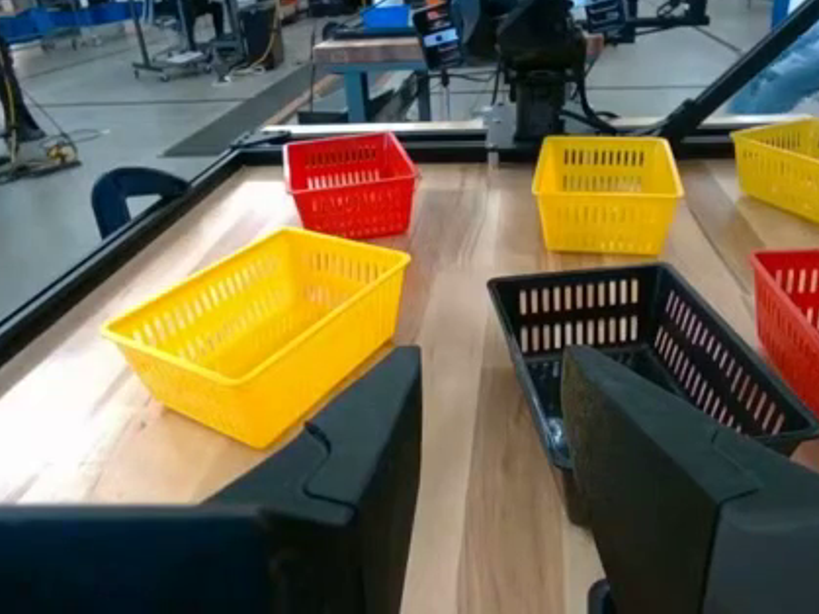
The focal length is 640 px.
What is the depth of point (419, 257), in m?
0.541
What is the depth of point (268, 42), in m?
4.479
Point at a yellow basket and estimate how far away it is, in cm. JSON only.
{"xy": [239, 347], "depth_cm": 42.3}
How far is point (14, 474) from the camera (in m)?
0.335
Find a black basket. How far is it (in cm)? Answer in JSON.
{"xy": [630, 311], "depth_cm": 39.5}
